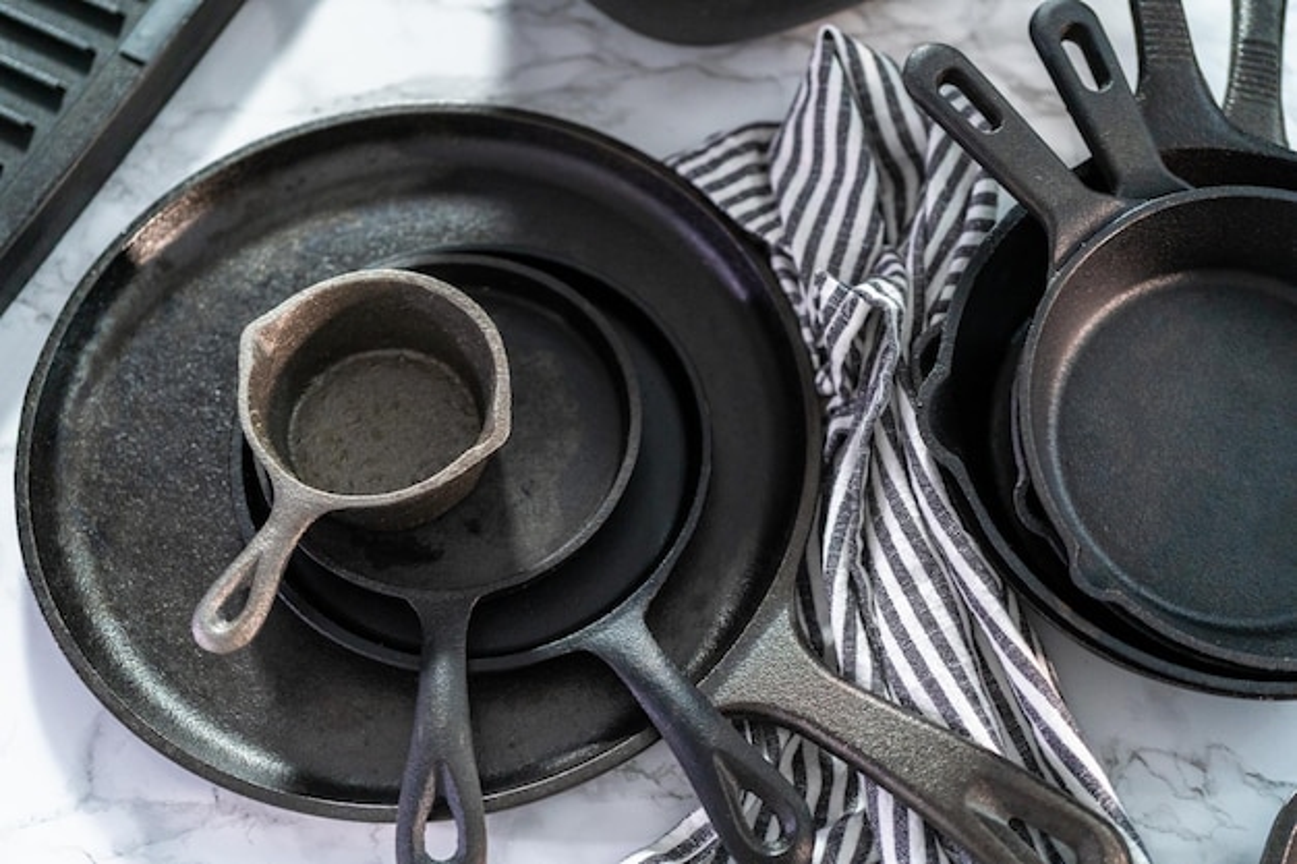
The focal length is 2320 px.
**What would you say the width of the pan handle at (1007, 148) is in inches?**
Roughly 1.0 in

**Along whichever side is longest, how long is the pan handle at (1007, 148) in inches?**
Roughly 4.1 in

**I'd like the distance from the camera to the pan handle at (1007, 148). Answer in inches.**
Roughly 36.9 in

